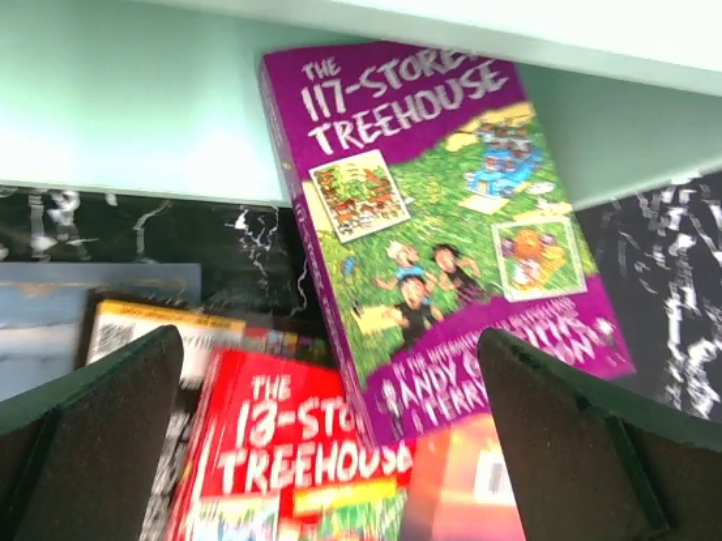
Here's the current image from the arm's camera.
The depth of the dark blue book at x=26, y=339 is 22.2 cm.
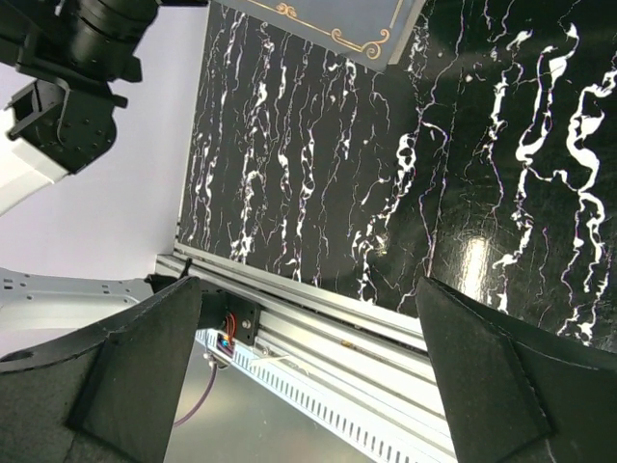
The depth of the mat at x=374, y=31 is 21.8 cm.
